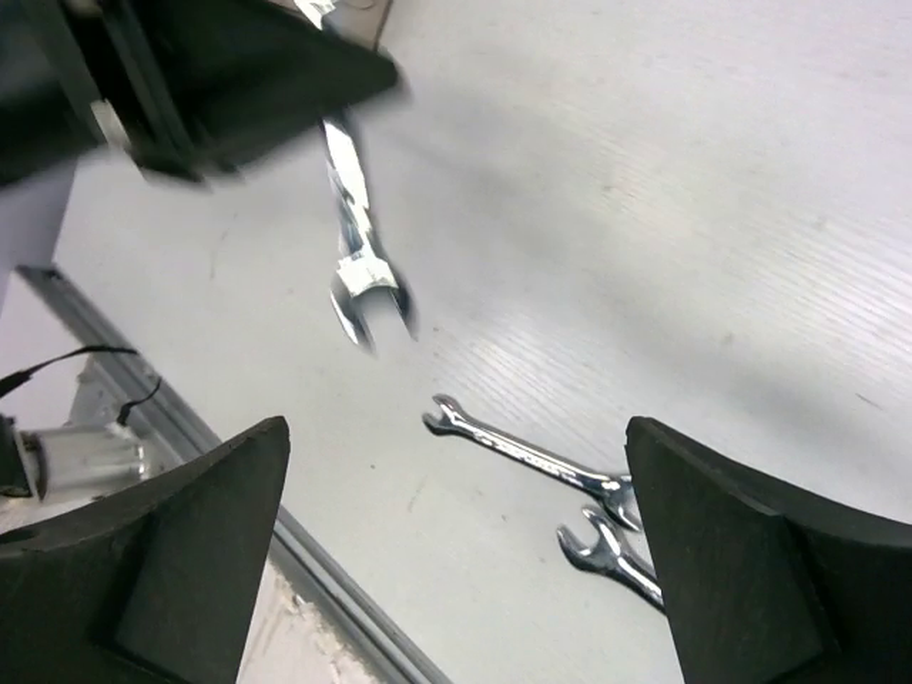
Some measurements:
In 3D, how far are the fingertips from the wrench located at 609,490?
17.6 cm

